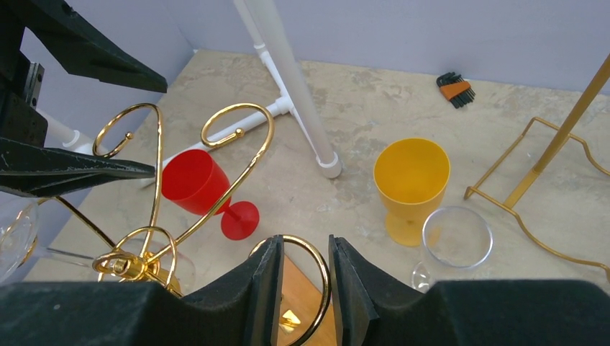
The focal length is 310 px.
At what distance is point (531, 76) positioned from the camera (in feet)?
1.729

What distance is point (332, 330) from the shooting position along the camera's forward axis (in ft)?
1.380

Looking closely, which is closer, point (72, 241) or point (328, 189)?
point (328, 189)

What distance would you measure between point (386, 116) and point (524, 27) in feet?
0.804

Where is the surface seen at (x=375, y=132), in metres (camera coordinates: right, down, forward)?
(0.120, -0.083, 0.579)

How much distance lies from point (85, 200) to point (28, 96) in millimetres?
573

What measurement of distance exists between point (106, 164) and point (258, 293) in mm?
197

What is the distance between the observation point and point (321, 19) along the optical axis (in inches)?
24.25

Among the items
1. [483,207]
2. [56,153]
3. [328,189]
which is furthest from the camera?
[328,189]

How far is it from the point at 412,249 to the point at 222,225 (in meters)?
0.325

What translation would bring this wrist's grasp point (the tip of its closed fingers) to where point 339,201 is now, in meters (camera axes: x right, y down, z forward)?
(0.050, 0.015, 0.382)

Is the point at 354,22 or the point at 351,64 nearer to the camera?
the point at 354,22

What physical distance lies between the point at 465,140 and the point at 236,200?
41.8cm

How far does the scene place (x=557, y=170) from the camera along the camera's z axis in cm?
46.1

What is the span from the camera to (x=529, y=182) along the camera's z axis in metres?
0.418

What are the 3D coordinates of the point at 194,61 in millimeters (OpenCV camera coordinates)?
(-314, -312, 840)

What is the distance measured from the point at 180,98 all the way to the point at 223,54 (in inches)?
6.41

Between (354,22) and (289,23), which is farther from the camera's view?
(289,23)

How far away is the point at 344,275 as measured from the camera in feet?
0.314

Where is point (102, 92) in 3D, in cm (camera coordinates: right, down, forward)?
(-47.3, -19.2, 70.1)

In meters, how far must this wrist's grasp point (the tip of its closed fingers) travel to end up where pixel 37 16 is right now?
0.211

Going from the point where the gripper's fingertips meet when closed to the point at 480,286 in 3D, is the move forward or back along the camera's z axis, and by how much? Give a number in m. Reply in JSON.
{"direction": "back", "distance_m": 0.115}

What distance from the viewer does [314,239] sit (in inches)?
20.03

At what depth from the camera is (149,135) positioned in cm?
74.3

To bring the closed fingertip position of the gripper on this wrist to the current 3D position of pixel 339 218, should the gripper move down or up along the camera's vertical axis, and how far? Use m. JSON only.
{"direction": "down", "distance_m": 0.041}

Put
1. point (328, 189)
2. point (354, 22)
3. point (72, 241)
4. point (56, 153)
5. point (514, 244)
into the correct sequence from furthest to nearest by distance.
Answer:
1. point (72, 241)
2. point (354, 22)
3. point (328, 189)
4. point (514, 244)
5. point (56, 153)

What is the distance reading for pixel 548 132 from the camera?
0.490m
